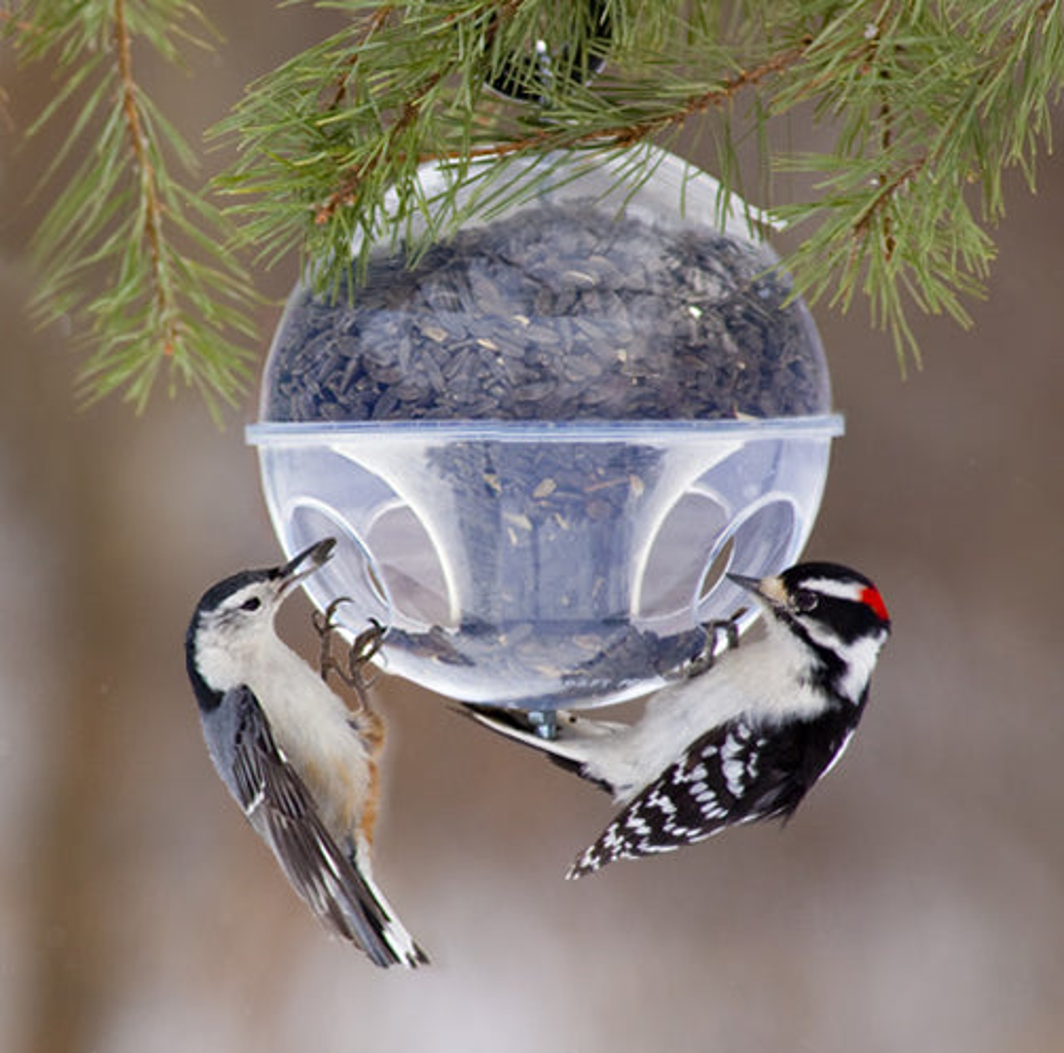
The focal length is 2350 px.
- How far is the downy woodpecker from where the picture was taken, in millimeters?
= 645
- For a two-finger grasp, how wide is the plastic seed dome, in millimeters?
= 147
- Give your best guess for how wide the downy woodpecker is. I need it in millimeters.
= 49
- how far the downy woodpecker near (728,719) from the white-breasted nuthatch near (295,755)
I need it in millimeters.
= 123
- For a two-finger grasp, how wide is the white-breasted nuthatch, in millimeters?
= 47
